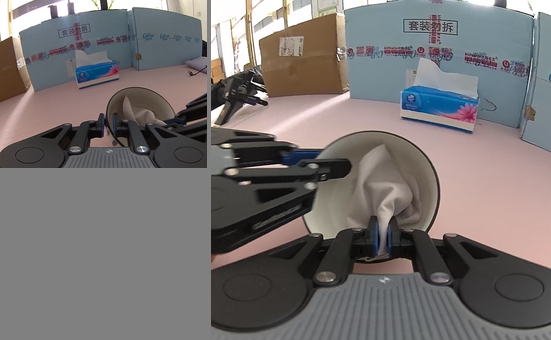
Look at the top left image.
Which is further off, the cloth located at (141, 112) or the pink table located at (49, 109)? The pink table
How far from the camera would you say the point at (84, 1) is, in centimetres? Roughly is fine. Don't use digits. One hundred ninety-five centimetres
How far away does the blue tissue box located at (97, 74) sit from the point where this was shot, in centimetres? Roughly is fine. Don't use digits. Forty centimetres
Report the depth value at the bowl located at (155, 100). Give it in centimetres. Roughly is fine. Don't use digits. Eighteen centimetres
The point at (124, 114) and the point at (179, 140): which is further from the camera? The point at (124, 114)
